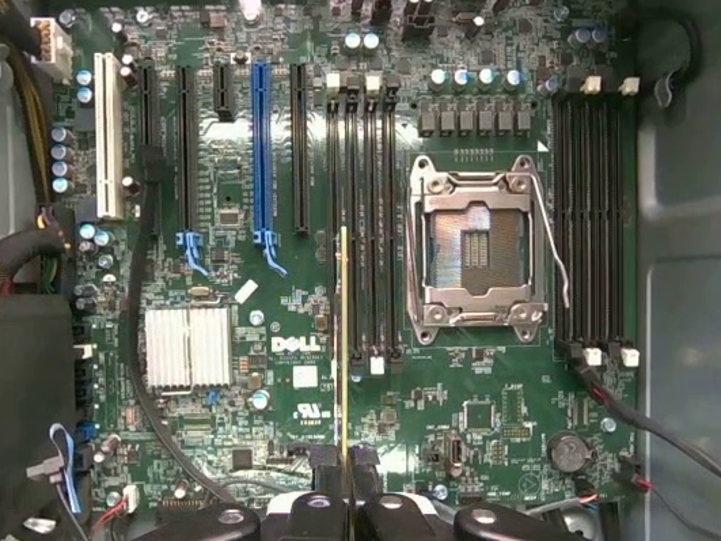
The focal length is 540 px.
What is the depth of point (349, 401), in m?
0.299
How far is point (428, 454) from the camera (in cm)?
29.9
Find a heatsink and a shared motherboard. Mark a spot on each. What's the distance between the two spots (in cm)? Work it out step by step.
Heatsink: pixel (188, 340), depth ≈ 28.9 cm
Shared motherboard: pixel (393, 241), depth ≈ 29.4 cm
Difference in the image plane ≈ 12.4 cm
Depth difference = 29.4 − 28.9 = 0.5 cm
Distance = √(difference in the image plane² + depth difference²) = √(12.4² + 0.5²) = 12.4 cm
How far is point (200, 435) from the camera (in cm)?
29.8
